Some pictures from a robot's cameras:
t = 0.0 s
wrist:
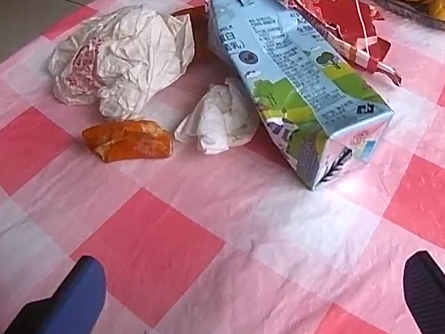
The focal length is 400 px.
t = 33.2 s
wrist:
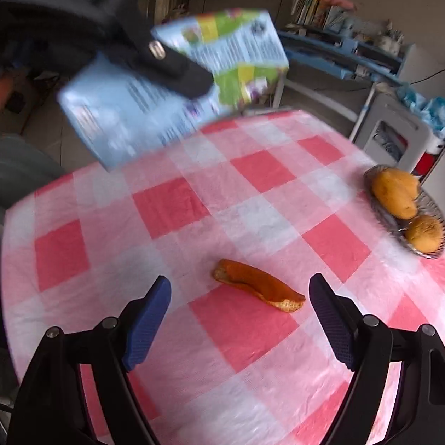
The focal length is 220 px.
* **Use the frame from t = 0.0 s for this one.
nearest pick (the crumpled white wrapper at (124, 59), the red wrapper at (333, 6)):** crumpled white wrapper
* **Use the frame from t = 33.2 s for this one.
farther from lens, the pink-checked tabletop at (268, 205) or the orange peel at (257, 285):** pink-checked tabletop
